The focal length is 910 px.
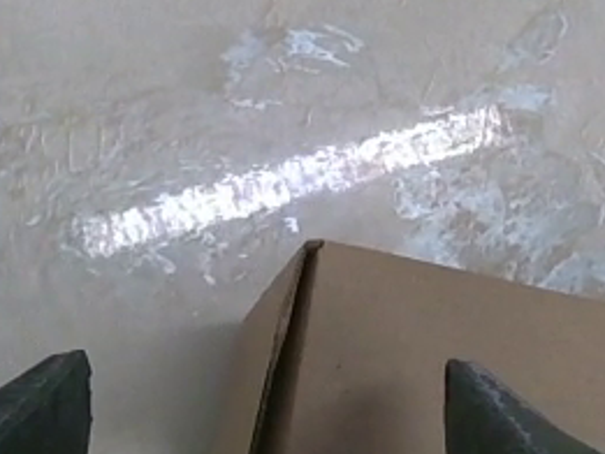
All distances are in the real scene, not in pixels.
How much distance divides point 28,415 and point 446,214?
19.4cm

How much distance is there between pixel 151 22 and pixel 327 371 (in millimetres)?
147

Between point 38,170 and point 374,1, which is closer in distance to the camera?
point 38,170

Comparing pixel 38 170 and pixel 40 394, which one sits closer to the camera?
pixel 40 394

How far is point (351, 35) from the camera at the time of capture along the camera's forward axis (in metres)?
0.29

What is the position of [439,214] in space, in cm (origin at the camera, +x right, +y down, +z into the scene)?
(4.4, -0.4, 28.9)

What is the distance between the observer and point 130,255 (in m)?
0.27

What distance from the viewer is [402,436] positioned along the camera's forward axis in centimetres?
16.5

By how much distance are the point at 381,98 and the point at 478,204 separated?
47mm

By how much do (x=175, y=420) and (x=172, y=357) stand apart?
0.059ft

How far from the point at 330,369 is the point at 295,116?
0.13 meters

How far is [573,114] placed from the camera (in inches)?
11.98

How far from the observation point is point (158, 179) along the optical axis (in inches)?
10.61

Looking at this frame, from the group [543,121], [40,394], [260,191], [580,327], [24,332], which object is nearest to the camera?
[40,394]

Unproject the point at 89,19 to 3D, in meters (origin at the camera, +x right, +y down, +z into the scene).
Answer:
(-0.063, -0.062, 0.269)

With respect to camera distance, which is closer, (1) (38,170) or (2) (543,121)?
(1) (38,170)

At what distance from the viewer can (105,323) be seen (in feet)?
0.86

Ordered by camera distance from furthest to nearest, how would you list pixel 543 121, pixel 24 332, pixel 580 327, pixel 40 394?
pixel 543 121, pixel 24 332, pixel 580 327, pixel 40 394

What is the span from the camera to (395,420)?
16.6 centimetres

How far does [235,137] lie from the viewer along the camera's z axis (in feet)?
0.91

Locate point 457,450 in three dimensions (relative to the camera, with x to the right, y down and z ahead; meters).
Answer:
(0.023, 0.033, 0.132)

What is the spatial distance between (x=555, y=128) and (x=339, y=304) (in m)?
0.16

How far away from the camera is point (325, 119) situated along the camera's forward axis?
0.28 meters
